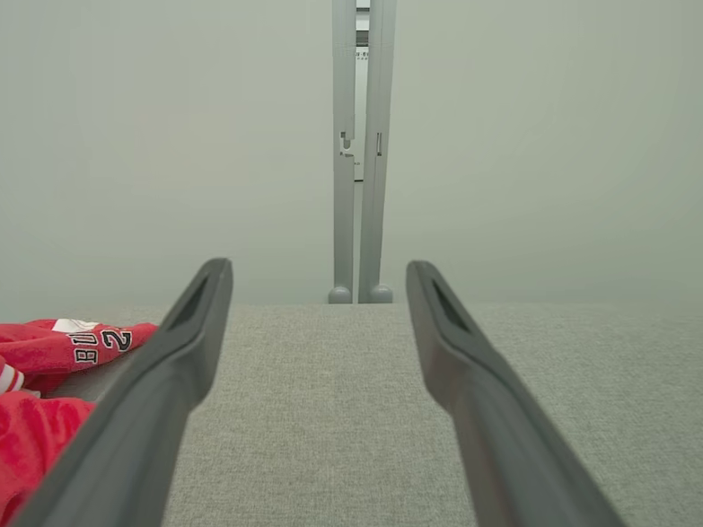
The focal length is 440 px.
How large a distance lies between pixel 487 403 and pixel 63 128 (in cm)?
72.4

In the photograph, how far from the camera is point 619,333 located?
42.9 cm

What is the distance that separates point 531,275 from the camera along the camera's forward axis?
793 mm

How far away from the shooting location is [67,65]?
56.7 centimetres

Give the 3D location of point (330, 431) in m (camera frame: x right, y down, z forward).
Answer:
(-0.014, 0.111, 0.295)

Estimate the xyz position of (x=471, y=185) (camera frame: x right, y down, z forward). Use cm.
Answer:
(19.0, -12.5, 71.8)

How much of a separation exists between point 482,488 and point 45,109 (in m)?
0.740

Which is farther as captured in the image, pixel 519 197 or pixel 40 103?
pixel 519 197

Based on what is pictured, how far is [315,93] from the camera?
635 mm

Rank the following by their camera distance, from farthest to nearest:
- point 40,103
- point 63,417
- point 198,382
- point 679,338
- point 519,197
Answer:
point 519,197
point 40,103
point 679,338
point 63,417
point 198,382

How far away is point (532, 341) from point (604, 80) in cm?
47.4

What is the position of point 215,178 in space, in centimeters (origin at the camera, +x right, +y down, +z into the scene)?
(-21.2, -13.4, 66.3)

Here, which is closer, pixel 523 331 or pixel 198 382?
pixel 198 382

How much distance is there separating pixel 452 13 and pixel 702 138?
0.443 metres

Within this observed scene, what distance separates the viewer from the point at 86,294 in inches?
27.89

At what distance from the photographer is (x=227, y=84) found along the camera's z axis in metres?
0.612

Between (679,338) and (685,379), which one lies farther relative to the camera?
(679,338)

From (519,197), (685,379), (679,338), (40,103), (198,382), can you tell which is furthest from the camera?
(519,197)

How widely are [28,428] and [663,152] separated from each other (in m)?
0.866

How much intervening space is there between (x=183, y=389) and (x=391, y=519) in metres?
0.210

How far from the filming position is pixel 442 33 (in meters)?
0.620

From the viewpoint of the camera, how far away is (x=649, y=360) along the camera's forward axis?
384mm

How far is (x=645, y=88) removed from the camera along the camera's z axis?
2.215 feet
